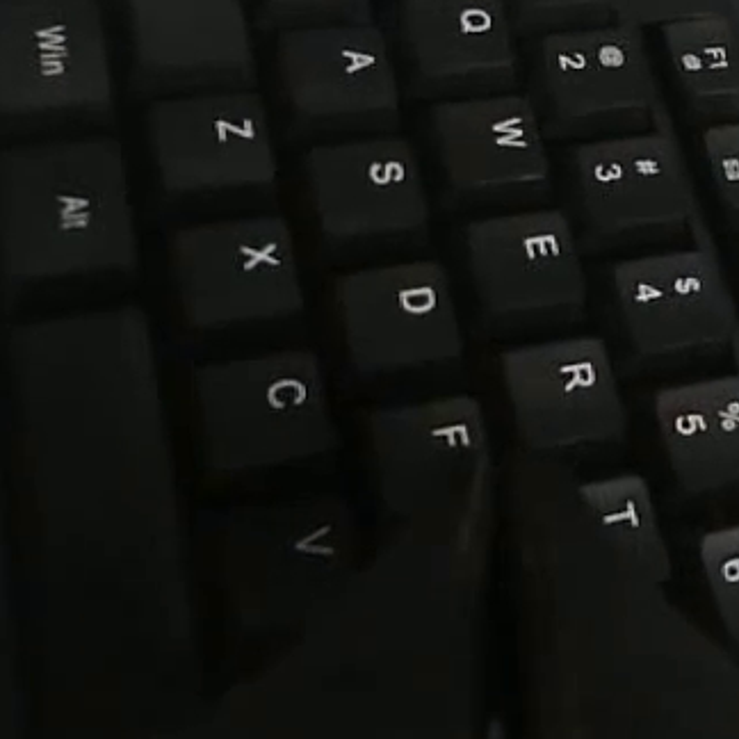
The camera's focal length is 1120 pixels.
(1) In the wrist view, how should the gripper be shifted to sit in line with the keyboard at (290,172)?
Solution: 2.8 cm left, then 3.4 cm up
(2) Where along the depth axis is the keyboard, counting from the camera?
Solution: 15.4 cm
